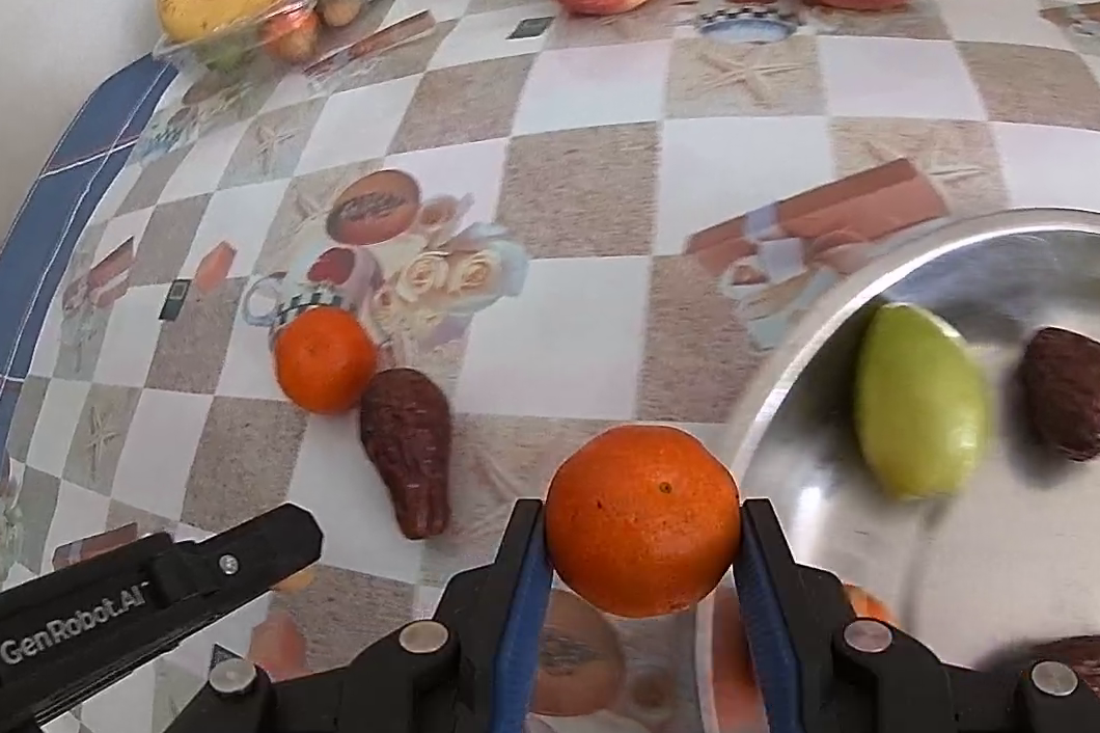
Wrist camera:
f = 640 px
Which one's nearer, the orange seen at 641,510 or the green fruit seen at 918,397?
The orange.
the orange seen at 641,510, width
3.5 centimeters.
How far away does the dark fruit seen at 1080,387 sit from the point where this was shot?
14.8 centimeters.
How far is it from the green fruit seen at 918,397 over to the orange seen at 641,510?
8.4 centimeters.
